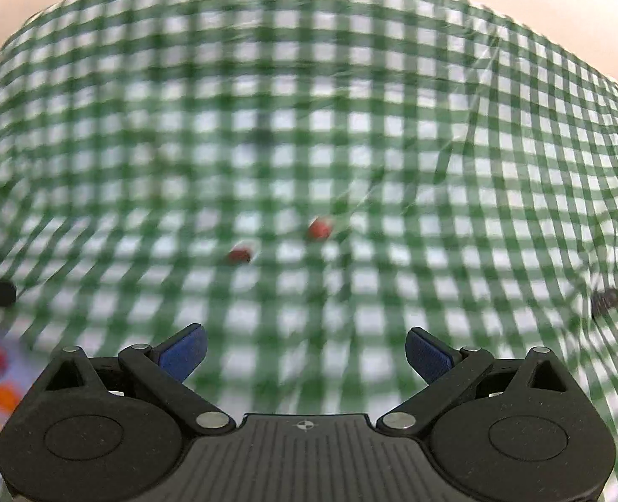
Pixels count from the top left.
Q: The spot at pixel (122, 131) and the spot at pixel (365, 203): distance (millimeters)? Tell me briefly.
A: Close to 427 mm.
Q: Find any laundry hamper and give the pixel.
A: I can't tell, because I don't see any laundry hamper.
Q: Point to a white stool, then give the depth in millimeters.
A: The camera can't see the white stool from here.
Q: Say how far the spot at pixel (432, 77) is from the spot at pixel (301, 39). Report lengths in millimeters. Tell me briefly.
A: Just about 235 mm.
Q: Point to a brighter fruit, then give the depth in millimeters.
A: (320, 228), 465 mm
